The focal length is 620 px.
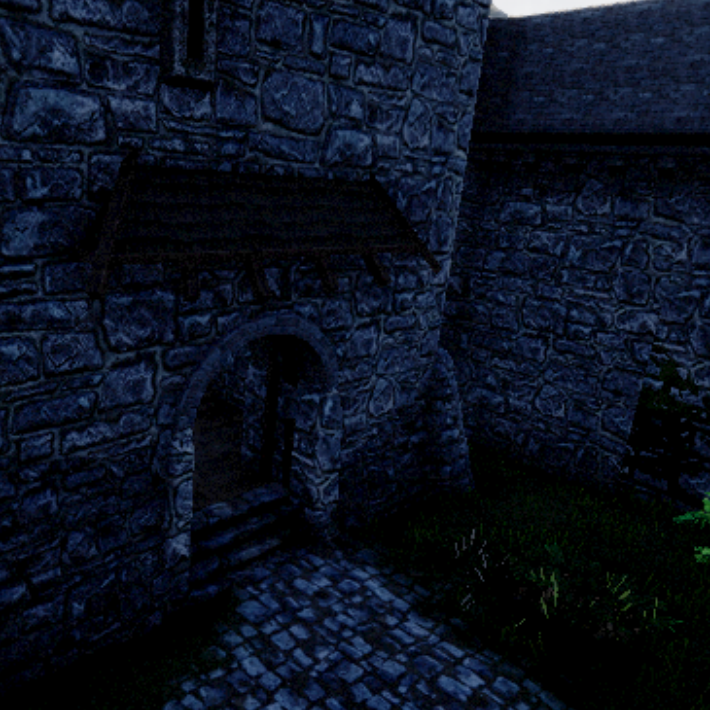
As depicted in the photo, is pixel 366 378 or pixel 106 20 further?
pixel 366 378

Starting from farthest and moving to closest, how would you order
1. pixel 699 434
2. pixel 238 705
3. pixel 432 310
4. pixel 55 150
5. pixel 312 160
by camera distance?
pixel 699 434 → pixel 432 310 → pixel 312 160 → pixel 238 705 → pixel 55 150

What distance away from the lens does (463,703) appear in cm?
814

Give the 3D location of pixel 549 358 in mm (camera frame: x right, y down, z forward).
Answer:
(4755, 110, 16522)

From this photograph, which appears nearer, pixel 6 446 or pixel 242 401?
pixel 6 446

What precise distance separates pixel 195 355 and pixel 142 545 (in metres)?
2.81

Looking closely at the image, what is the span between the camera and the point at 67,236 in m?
6.76

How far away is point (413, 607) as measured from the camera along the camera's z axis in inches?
398

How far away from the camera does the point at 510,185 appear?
16569 millimetres

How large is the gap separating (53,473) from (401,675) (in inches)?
209

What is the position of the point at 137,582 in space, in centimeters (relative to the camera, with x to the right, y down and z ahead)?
(-309, 322, 841)

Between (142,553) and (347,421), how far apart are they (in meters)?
4.52

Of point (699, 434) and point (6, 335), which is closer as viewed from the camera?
point (6, 335)

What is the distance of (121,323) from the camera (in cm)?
758

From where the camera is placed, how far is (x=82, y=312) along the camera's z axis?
714 cm

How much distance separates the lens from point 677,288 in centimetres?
1449

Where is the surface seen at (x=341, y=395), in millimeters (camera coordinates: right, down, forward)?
(-298, 744, 11318)

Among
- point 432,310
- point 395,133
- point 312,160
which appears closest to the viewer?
point 312,160

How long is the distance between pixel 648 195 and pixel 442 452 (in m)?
7.14

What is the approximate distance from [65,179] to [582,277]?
1249 centimetres

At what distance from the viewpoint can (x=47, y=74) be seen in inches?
243

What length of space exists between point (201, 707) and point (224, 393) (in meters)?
9.02

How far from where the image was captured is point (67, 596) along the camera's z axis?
760 cm
